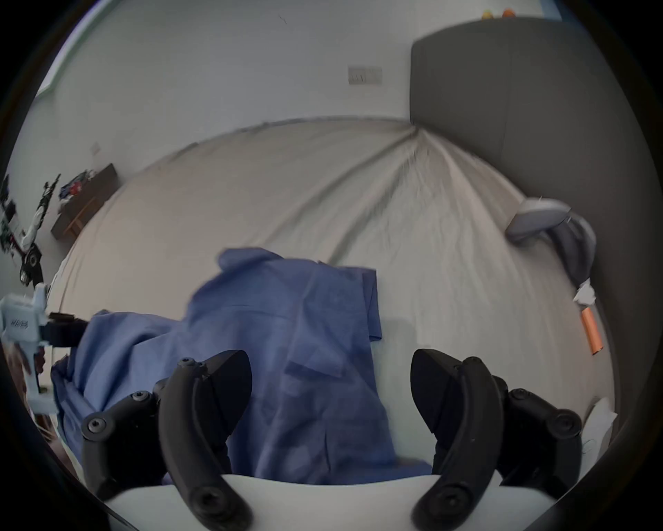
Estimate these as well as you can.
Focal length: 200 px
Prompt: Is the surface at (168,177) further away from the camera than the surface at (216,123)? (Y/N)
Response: N

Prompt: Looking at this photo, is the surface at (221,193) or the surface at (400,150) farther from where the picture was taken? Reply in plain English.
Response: That would be the surface at (400,150).

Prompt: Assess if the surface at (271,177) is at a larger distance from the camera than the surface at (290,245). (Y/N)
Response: Y

